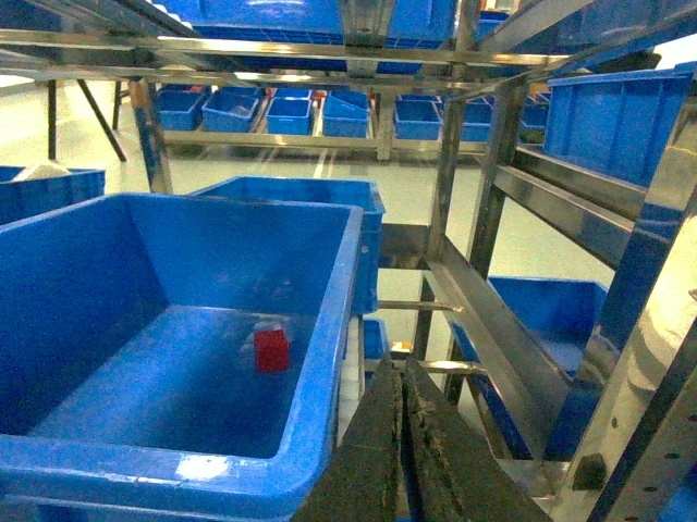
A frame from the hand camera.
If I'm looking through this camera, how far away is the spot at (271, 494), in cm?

15.0cm

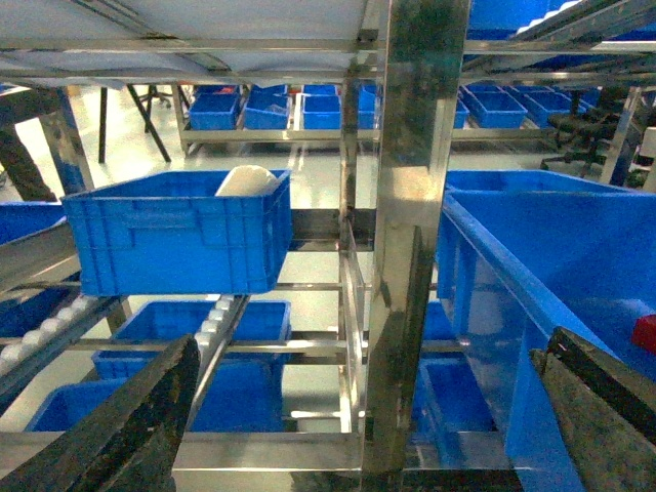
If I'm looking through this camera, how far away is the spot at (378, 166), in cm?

23.5cm

